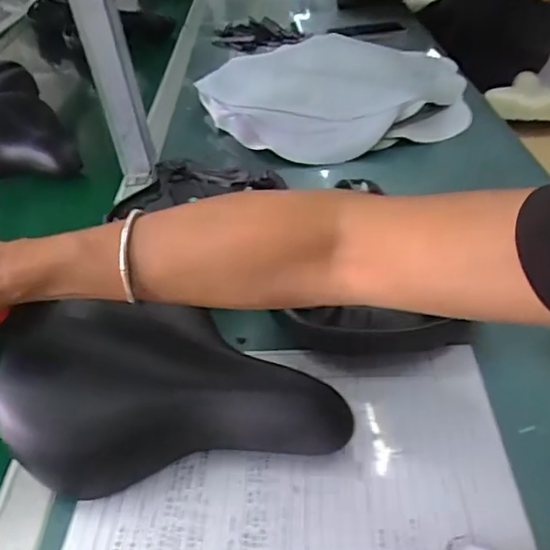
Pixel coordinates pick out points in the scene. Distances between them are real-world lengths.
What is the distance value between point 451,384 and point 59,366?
28.9cm

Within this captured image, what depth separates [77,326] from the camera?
408 millimetres

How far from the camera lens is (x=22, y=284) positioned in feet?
1.16

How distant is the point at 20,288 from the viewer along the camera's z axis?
355mm

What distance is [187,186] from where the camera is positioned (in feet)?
2.12

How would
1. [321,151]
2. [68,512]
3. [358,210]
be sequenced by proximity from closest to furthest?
[358,210] → [68,512] → [321,151]

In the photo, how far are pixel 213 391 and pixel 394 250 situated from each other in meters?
0.17

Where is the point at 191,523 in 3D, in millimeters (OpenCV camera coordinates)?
(-55, 164, 367)

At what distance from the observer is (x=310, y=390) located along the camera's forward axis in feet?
1.28

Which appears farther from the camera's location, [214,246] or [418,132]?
[418,132]

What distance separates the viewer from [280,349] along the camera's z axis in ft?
1.58

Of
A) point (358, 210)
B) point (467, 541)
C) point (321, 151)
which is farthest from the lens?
point (321, 151)

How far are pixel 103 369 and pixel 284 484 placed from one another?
0.15 meters

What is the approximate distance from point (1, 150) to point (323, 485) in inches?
25.68

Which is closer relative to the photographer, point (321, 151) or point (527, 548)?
point (527, 548)

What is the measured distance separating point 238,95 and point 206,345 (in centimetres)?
55.6

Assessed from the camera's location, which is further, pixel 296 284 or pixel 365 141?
pixel 365 141

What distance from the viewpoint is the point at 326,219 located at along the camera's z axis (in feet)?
1.02

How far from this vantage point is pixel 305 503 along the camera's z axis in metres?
0.37

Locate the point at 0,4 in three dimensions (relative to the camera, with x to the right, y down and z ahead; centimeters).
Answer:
(-101.5, -100.0, 205.5)

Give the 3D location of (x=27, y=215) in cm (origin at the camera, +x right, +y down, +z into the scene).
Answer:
(-37.6, -9.1, 84.4)

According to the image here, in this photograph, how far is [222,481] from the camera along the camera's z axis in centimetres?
38.8

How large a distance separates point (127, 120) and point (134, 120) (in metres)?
0.01
